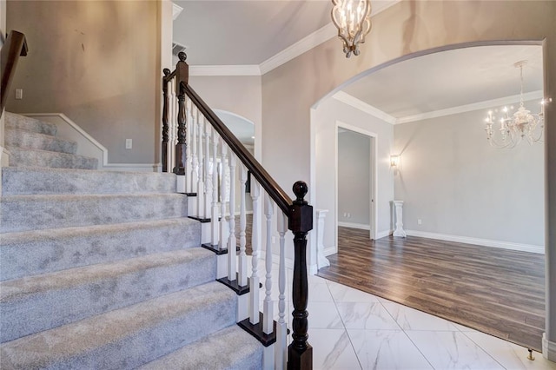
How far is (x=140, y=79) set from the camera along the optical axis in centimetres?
296

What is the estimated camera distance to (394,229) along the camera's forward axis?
5.91m

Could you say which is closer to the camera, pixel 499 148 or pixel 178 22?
pixel 178 22

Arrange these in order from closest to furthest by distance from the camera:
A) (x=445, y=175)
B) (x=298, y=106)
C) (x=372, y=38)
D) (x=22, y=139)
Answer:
(x=22, y=139) → (x=372, y=38) → (x=298, y=106) → (x=445, y=175)

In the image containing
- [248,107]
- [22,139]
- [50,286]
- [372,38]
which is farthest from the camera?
[248,107]

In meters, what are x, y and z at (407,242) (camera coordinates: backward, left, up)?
(-5.13, -2.71, -1.21)

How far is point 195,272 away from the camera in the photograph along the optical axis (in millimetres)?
1504

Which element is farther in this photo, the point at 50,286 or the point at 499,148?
the point at 499,148

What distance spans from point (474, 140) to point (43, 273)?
21.5 ft

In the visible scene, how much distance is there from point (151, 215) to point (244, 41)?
2735 mm

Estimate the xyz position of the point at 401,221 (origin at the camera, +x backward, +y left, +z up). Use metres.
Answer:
(-5.82, -2.93, -0.87)

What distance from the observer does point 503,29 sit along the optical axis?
72.3 inches

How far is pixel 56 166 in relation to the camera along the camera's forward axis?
6.88ft

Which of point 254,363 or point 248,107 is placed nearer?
point 254,363

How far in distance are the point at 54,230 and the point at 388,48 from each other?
9.83 feet

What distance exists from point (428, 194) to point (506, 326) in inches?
154

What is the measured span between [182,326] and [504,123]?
198 inches

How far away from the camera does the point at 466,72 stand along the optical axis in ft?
11.9

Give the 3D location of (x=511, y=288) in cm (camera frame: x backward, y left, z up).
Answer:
(-286, -271, -121)

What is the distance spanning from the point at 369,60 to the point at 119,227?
8.84 ft

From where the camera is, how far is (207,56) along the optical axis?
376 centimetres

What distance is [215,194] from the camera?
1.72m

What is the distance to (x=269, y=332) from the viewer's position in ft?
4.30
